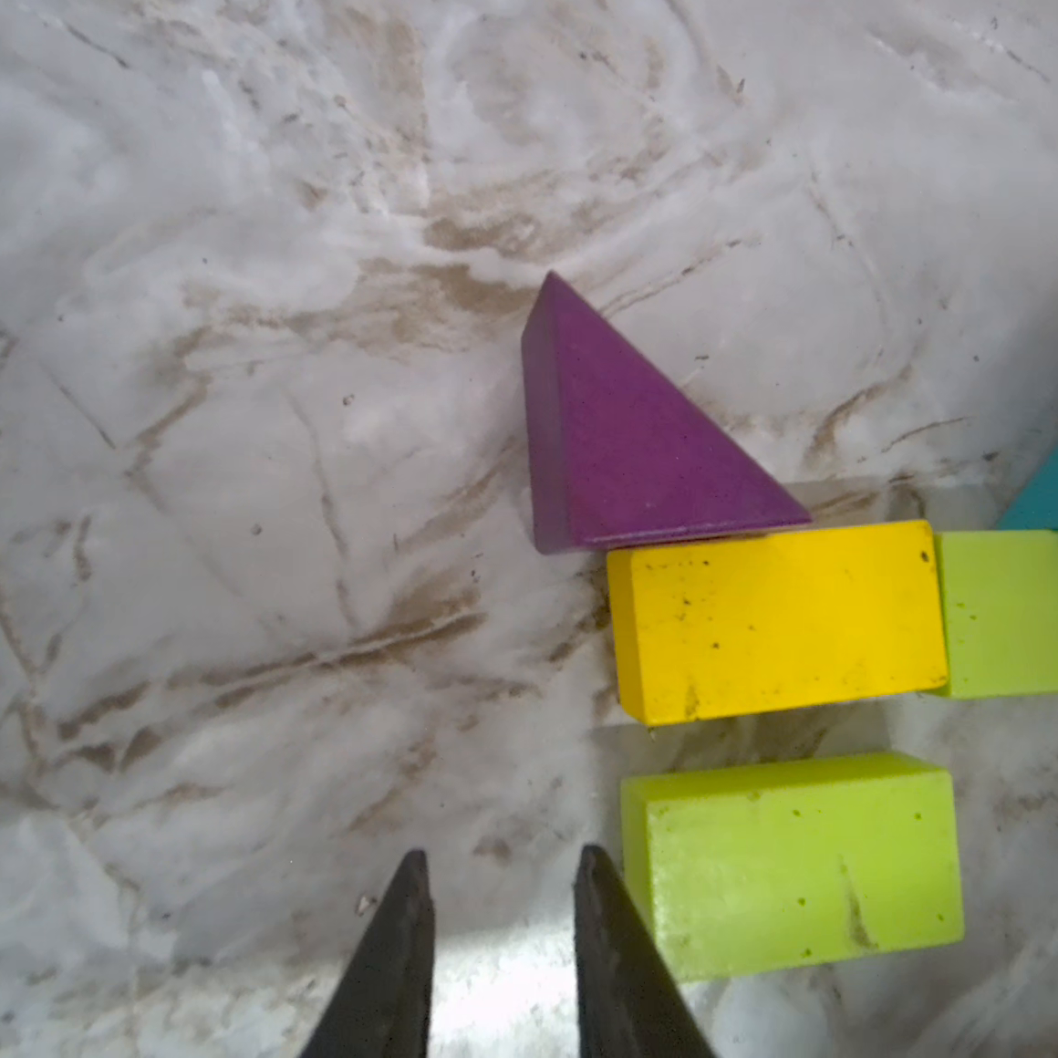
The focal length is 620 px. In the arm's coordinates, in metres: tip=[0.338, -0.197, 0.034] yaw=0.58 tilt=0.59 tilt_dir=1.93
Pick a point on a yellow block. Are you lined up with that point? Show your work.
Yellow block: at (777, 621)
Going straight down, the gripper lands at: (486, 826)
Offset right in the picture: about 0.051 m
Offset up in the picture: about 0.036 m
Picture right, in the arm's axes = (cos(yaw), sin(yaw)) = (cos(0.58), sin(0.58)) = (0.836, 0.548)
Picture up, in the arm's axes = (-sin(yaw), cos(yaw)) = (-0.548, 0.836)
Move = offset right * picture right + offset up * picture up = 0.051 * (0.836, 0.548) + 0.036 * (-0.548, 0.836) = (0.023, 0.058) m
Target = tip + move = (0.338, -0.197) + (0.023, 0.058) = (0.361, -0.139) m
Length of the move = sqrt(0.023^2 + 0.058^2) = 0.062 m
Lined up (within 0.02 m)? 0.062 >= 0.02, so no
